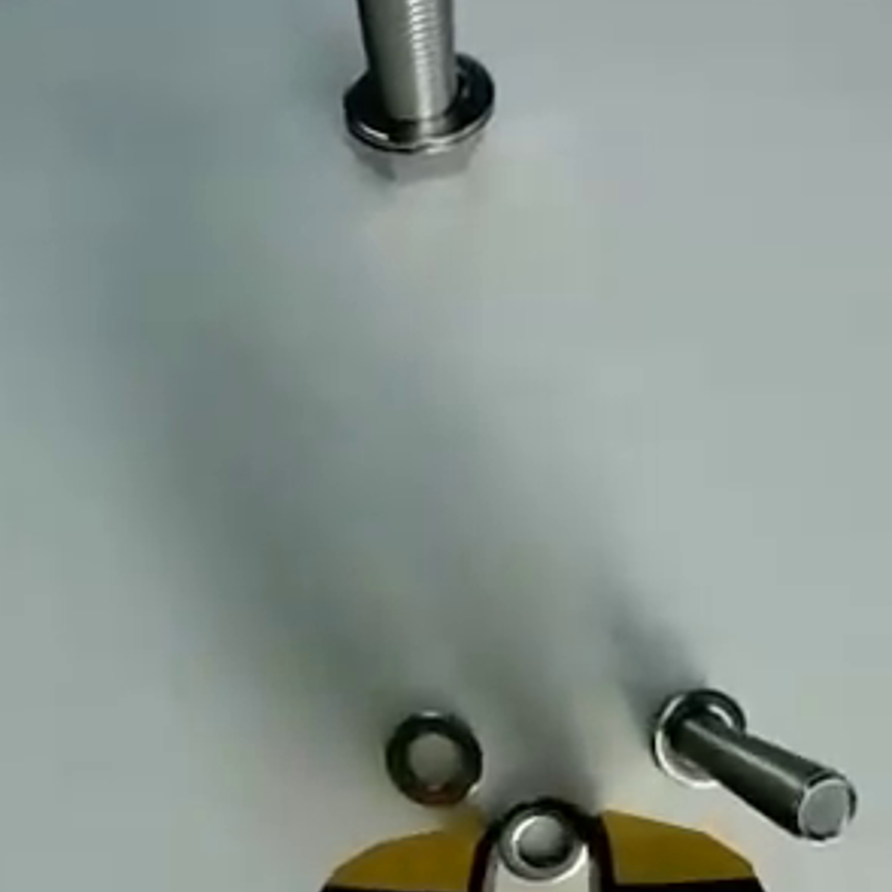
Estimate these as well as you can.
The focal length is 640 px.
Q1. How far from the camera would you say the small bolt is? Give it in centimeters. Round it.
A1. 8cm

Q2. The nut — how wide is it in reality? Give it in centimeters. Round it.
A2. 2cm

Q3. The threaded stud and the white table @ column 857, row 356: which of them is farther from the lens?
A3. The white table

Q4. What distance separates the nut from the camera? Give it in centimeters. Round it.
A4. 12cm

